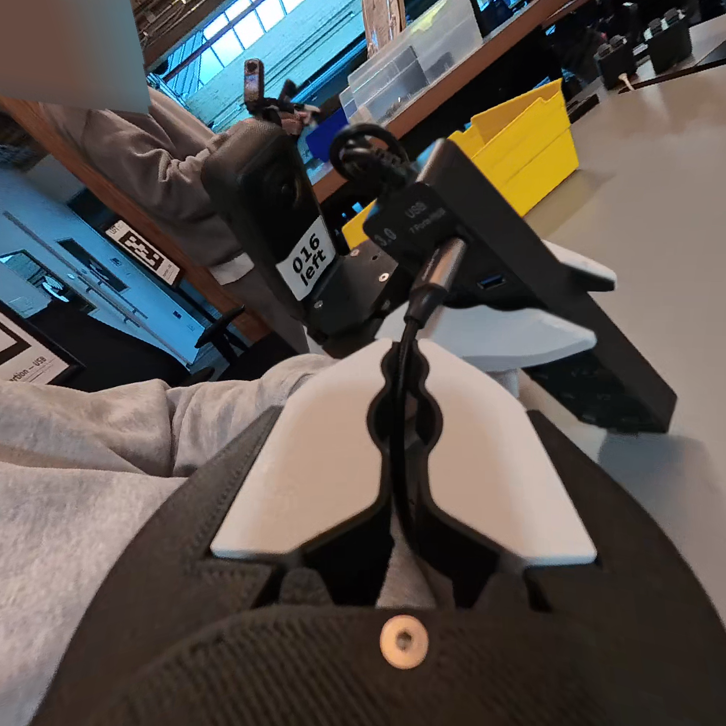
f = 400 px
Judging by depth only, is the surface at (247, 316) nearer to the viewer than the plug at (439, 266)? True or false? False
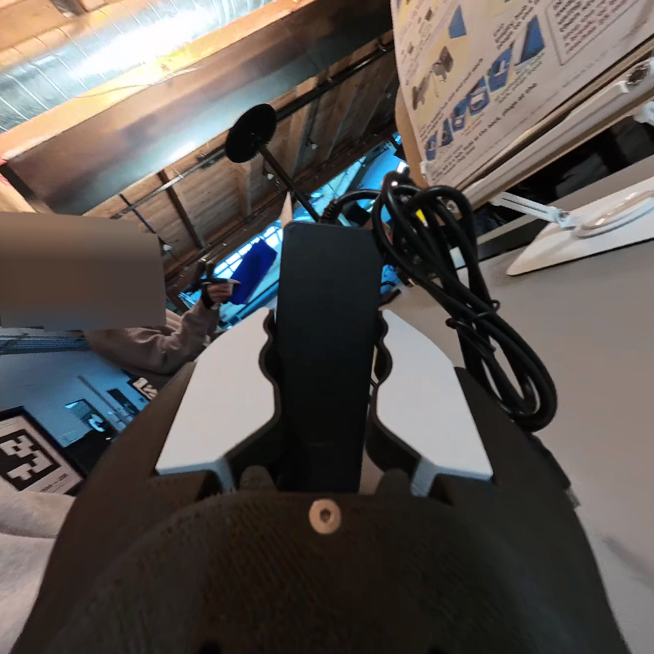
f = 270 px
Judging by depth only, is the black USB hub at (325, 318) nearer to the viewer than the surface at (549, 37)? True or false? True
